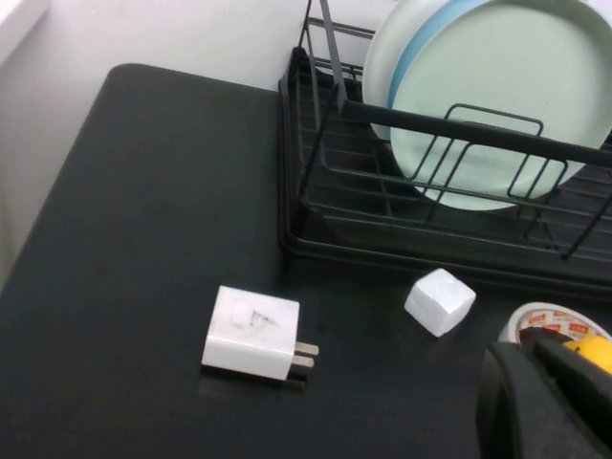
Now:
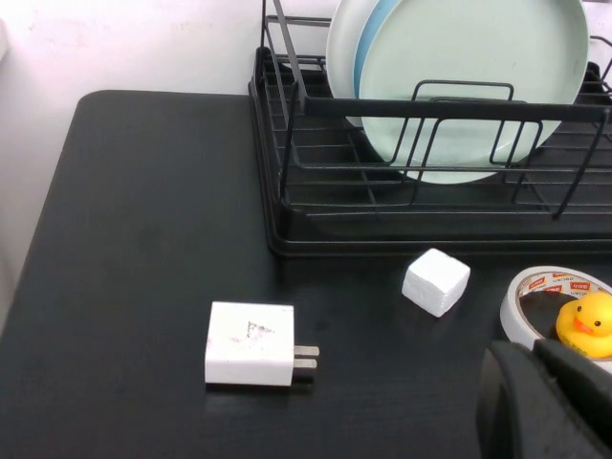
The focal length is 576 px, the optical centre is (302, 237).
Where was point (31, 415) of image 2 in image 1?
[24, 368]
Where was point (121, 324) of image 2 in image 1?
[125, 294]
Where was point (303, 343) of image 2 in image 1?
[304, 341]
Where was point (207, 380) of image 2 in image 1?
[203, 361]
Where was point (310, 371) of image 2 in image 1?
[305, 369]
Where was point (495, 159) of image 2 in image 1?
[513, 192]
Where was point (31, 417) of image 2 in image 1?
[24, 370]
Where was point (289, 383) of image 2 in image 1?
[284, 378]
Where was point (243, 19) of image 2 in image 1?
[285, 16]
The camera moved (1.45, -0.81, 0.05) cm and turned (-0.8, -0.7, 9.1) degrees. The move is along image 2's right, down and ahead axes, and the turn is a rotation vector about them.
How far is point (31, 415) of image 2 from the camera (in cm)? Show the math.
In image 1: (24, 368)
Lens distortion: small
Corrected for the turn = (24, 368) rotated by (0.8, 0.7, -9.1) degrees = (57, 400)
Parallax in x = 57 - 31 = 26 px
Pixels from centre = 57 - 302 = -245 px
Depth = (focal length * move right - pixels from centre * move ahead) / parallax = (576 * 1.45 - (-245) * 0.05) / 26 = (835.2 - (-12.25)) / 26 = 847.45 / 26 = 32.6 cm
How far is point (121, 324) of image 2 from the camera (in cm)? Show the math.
In image 1: (125, 294)
Lens distortion: small
Corrected for the turn = (125, 294) rotated by (0.8, 0.7, -9.1) degrees = (143, 312)
Parallax in x = 143 - 121 = 22 px
Pixels from centre = 143 - 302 = -159 px
Depth = (focal length * move right - pixels from centre * move ahead) / parallax = (576 * 1.45 - (-159) * 0.05) / 22 = (835.2 - (-7.95)) / 22 = 843.15 / 22 = 38.3 cm
